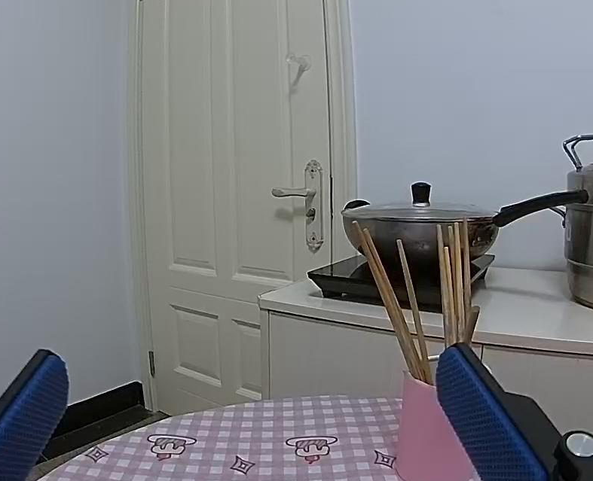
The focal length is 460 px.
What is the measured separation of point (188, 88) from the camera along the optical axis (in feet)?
5.048

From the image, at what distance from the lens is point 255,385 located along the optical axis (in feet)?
5.005

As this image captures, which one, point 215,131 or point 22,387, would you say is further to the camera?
point 215,131

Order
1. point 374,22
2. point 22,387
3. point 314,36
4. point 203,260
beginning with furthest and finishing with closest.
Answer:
point 203,260 > point 314,36 > point 374,22 > point 22,387

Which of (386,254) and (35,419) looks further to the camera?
(386,254)

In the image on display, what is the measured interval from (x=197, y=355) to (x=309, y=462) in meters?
1.306

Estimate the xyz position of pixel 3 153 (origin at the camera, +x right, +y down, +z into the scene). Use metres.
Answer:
(-0.990, -0.288, 1.339)

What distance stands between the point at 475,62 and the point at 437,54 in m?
0.101

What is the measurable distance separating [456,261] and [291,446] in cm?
25.8

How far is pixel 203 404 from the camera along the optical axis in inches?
66.38

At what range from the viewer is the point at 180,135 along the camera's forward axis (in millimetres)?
1586

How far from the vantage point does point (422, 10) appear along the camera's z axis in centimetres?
106.6

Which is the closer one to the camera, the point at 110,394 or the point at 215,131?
the point at 215,131

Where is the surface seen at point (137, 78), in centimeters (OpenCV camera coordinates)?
(-61.9, -63.8, 168.1)

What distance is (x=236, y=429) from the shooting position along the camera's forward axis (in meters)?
0.496

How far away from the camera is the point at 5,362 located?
137.7cm

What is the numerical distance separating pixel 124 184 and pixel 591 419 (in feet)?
5.639

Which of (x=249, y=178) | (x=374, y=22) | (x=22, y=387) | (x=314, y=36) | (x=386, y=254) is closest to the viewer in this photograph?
(x=22, y=387)

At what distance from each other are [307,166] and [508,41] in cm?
65.3

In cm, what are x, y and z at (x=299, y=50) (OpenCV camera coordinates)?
(1.6, -55.1, 127.6)

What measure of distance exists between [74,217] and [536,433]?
5.751 ft

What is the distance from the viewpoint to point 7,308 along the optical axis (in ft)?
4.541

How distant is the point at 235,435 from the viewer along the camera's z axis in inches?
19.10
